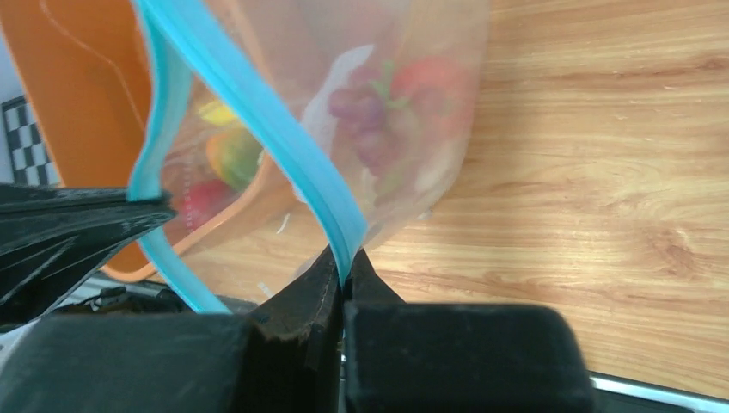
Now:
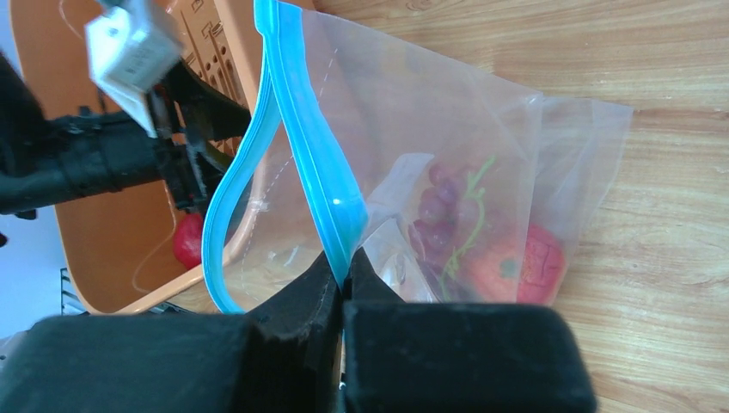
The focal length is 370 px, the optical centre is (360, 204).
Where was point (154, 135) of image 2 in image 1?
moved
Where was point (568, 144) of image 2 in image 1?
[511, 106]
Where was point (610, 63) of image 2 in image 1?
[538, 39]
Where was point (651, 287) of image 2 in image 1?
[577, 212]
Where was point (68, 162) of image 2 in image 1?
moved
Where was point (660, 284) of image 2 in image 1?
[584, 208]
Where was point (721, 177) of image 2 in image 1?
[620, 123]
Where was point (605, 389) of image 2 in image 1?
[549, 296]
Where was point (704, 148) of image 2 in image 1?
[607, 101]
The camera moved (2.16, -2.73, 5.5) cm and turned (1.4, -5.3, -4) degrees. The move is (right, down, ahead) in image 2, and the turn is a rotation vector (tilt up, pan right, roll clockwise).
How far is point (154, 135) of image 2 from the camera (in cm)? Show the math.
Same point in image 1: it moved, so can't triangulate
Estimated depth: about 24.9 cm
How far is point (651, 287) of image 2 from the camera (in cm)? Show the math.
Same point in image 1: (577, 212)
Lens distortion: small
Without the rotation = (577, 212) rotated by (-1.4, 5.3, 4) degrees = (625, 239)
Parallax in y = 239 - 287 = -48 px
Pixels from centre = 239 - 204 = 35 px
Depth = (focal length * move down - pixels from centre * move ahead) / parallax = (370 * (-2.73) - 35 * 5.5) / (-48) = (-1010.1 - 192.5) / (-48) = -1202.6 / (-48) = 25.1 cm
